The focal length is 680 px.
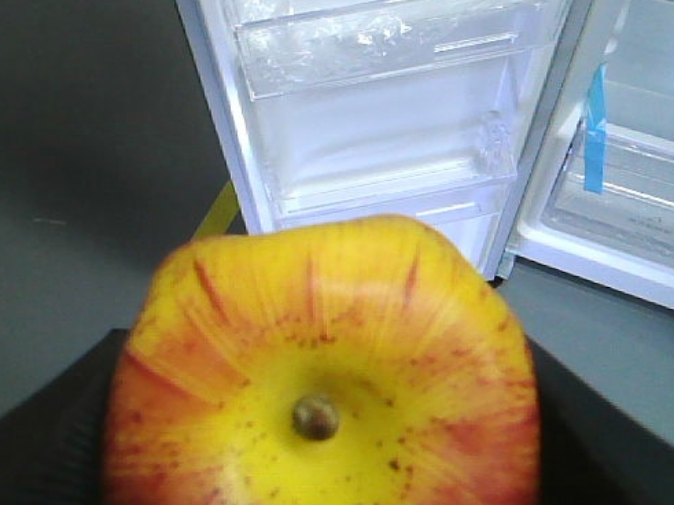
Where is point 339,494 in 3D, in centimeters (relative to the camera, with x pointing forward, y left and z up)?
(9.3, 0.0, -3.2)

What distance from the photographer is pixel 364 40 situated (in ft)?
1.797

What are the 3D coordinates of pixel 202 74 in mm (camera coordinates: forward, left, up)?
(633, 128, 169)

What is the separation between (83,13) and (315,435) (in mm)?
1773

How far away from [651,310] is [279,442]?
1.219 metres

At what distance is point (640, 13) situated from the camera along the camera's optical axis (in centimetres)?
114.4

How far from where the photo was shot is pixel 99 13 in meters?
1.633

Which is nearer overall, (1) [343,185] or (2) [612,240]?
(1) [343,185]

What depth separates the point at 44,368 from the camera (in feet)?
3.902

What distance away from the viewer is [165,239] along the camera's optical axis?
4.280ft

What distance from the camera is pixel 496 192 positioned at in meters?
0.840

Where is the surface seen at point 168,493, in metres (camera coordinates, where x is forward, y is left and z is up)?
(0.094, 0.023, -0.033)

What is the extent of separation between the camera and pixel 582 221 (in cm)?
113.6

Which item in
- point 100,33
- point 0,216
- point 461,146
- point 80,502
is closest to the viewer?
point 80,502

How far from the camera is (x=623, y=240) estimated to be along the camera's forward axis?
112.6cm

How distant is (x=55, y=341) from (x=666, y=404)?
40.49 inches

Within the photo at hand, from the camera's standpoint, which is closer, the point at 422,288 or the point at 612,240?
the point at 422,288

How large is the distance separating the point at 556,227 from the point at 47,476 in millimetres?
1157

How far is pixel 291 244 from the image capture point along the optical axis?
0.101 m

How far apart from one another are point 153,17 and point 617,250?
117.6 centimetres

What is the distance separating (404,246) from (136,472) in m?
0.050

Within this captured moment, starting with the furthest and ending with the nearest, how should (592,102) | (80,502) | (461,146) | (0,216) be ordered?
(0,216) > (592,102) > (461,146) > (80,502)

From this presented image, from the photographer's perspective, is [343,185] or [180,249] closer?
[180,249]
